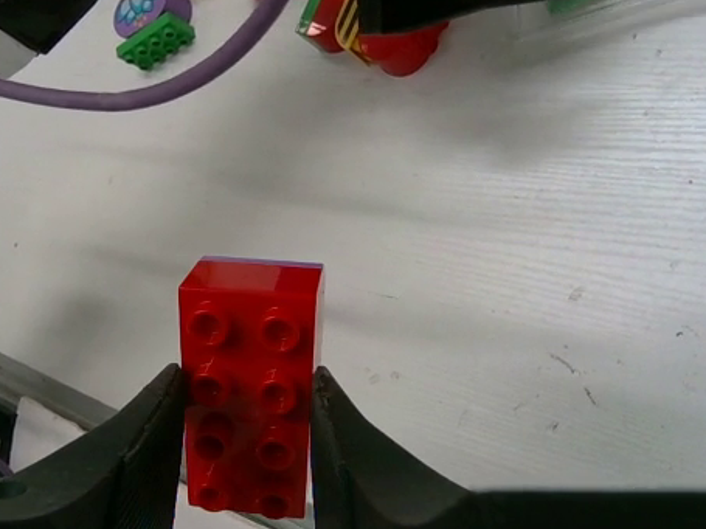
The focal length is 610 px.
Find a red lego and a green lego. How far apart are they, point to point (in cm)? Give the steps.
Red lego: pixel (249, 314), depth: about 13.6 cm
Green lego: pixel (166, 34), depth: about 50.1 cm
Gap in the image plane: about 24.5 cm
Depth gap = 50.1 - 13.6 = 36.5 cm
Total distance = sqrt(gap in the image plane^2 + depth gap^2) = sqrt(24.5^2 + 36.5^2) = 44.0 cm
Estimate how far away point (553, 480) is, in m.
0.34
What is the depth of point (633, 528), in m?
0.03
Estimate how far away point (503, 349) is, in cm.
36.1
